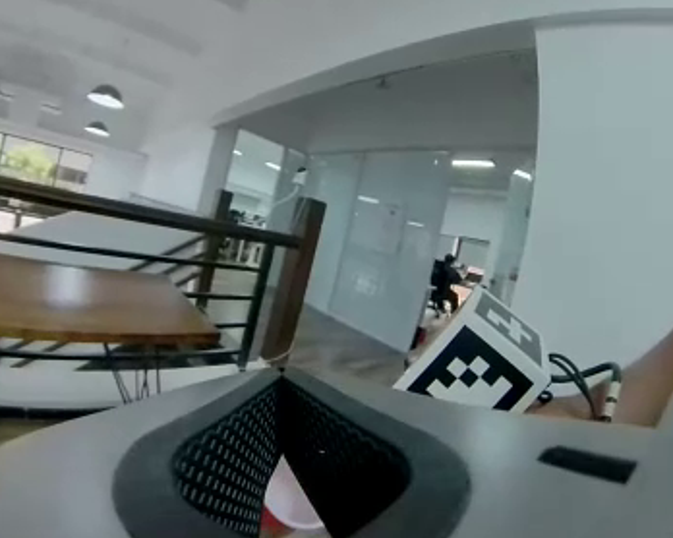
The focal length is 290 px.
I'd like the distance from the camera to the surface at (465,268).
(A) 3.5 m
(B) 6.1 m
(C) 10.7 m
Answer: B
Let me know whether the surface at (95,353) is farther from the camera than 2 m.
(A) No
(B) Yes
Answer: A
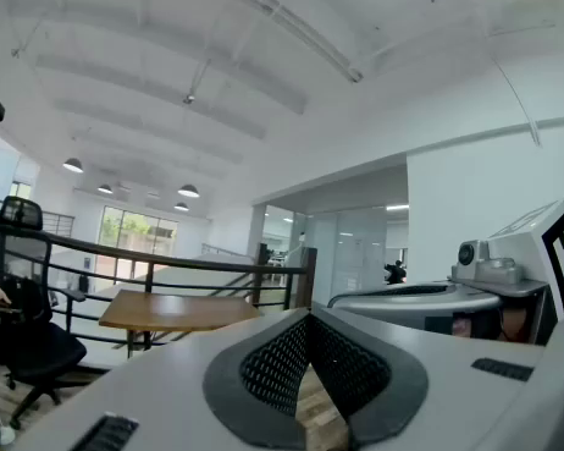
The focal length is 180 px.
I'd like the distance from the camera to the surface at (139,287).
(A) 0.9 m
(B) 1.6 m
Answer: B
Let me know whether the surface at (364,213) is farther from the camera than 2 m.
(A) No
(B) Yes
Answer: B
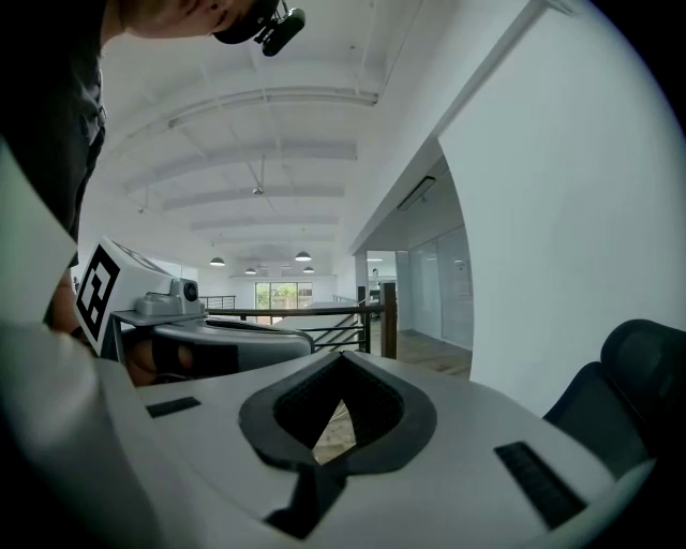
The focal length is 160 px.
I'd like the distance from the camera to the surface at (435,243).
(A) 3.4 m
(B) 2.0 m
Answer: A
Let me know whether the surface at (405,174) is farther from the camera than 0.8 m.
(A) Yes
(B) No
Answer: A
